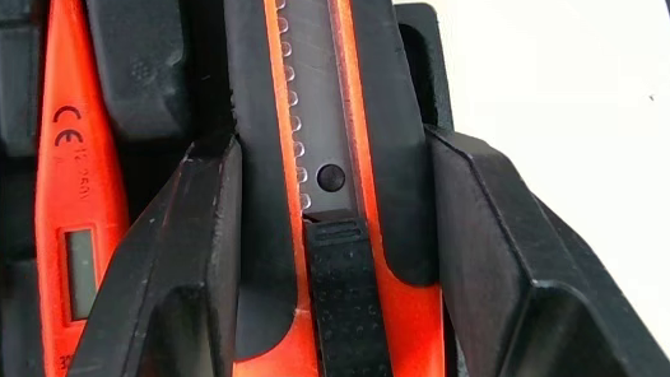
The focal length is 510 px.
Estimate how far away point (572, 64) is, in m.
0.137
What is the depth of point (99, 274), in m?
0.091
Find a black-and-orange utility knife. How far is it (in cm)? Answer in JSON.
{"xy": [340, 301], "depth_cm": 8.7}
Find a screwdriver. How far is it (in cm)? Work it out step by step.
Pixel: (80, 210)
Edge pixels: (38, 161), (117, 161)
Apparent span = 117 - 38 = 79 px
Actual span ≈ 1.4 cm
Distance = focal length * actual span / apparent span = 510 * 1.4 / 79 = 9.0 cm
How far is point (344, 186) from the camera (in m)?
0.097
